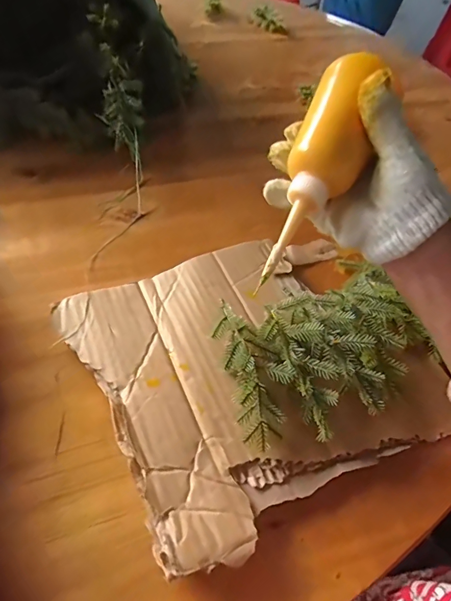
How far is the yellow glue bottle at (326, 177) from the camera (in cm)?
28.6
